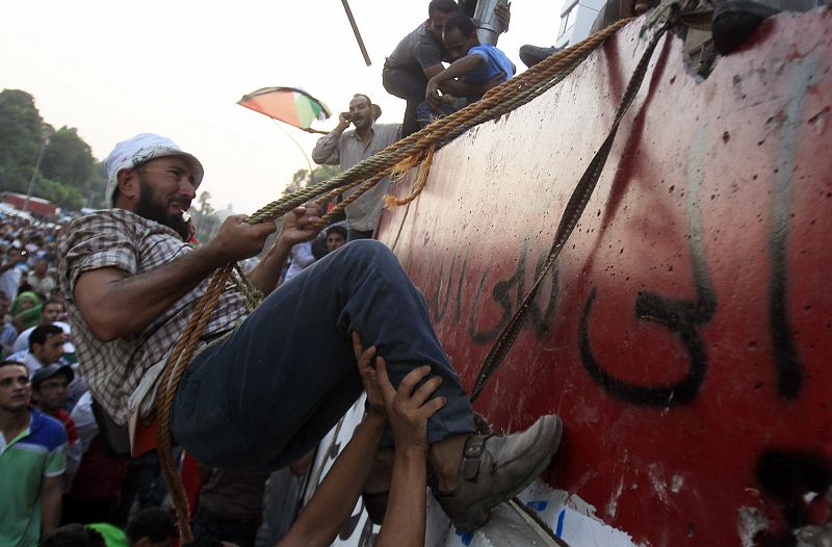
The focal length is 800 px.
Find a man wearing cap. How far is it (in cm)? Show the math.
Position in the image: (267, 342)
Endpoints: (68, 234), (534, 475)
Apparent span = √((534 - 68)² + (475 - 234)²) = 525 px
Physical span ≈ 114.3 cm
Depth = focal length · physical span / apparent span = 800 · 114.3 / 525 = 174.2 cm
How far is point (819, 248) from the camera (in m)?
1.151
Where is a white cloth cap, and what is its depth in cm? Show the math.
Position in the image: (141, 155)
Endpoints: (106, 164), (195, 157)
Apparent span = √((195 - 106)² + (164 - 157)²) = 89 px
Physical span ≈ 23.4 cm
Depth = focal length · physical span / apparent span = 800 · 23.4 / 89 = 210.3 cm
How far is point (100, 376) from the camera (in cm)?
191.1
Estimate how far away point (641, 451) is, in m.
1.321
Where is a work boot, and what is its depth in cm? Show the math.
Position in the image: (498, 470)
Endpoints: (447, 515), (560, 418)
Apparent span = √((560 - 447)² + (515 - 418)²) = 149 px
Physical span ≈ 27.3 cm
Depth = focal length · physical span / apparent span = 800 · 27.3 / 149 = 146.6 cm
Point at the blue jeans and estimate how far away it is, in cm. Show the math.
Position in the image: (311, 363)
Endpoints: (174, 436), (423, 303)
Apparent span = √((423 - 174)² + (436 - 303)²) = 282 px
Physical span ≈ 58.4 cm
Depth = focal length · physical span / apparent span = 800 · 58.4 / 282 = 165.7 cm
